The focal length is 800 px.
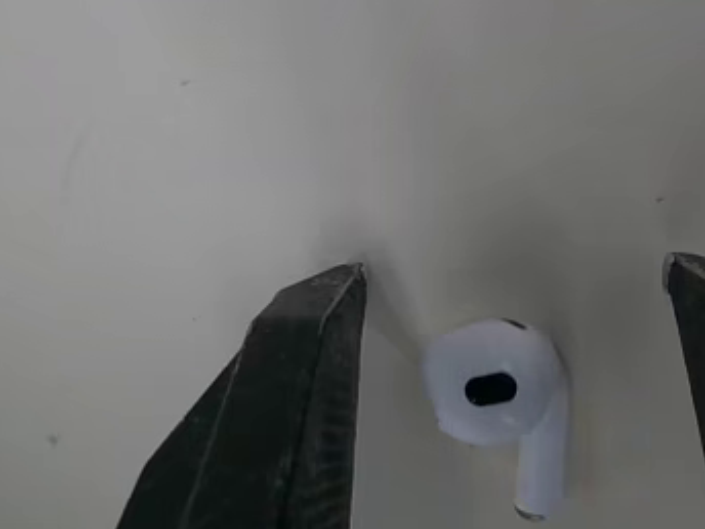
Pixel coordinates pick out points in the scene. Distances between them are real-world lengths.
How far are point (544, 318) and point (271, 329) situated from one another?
43 mm

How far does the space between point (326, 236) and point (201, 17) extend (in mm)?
32

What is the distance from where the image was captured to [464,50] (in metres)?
0.097

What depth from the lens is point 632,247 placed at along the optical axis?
0.102 metres

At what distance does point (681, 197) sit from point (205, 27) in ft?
0.212

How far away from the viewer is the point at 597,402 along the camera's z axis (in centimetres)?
10.8

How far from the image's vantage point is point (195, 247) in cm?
10.9

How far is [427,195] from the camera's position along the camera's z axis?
10.3cm

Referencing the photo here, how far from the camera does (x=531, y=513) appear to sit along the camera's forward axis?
110 millimetres

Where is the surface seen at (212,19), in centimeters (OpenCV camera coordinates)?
(-1.7, -3.0, 9.9)

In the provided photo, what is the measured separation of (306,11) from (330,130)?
1.5cm

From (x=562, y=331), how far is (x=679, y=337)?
0.052ft

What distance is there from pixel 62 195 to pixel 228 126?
0.080 ft

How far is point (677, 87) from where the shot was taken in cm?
9.6

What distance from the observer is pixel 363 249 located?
107 mm

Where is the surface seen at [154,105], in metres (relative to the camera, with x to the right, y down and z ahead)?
(-0.025, -0.020, 0.104)

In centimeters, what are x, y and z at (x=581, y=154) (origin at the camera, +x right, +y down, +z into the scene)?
(2.9, -1.4, 9.9)

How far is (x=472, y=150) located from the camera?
101mm
